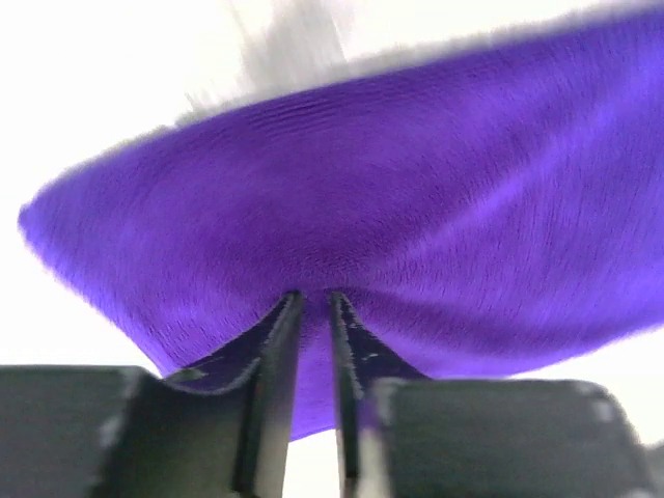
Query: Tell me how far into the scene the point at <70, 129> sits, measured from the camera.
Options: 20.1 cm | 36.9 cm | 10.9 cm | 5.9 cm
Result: 10.9 cm
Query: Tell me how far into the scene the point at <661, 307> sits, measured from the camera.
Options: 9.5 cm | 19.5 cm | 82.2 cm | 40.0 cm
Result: 19.5 cm
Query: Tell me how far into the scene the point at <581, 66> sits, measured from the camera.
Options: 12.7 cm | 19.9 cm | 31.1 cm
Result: 12.7 cm
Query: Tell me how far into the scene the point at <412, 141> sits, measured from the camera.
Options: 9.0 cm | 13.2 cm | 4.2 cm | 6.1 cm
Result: 13.2 cm
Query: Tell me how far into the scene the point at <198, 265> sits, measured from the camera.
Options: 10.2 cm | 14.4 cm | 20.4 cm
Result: 14.4 cm
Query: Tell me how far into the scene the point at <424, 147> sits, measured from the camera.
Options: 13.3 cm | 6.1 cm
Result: 13.3 cm
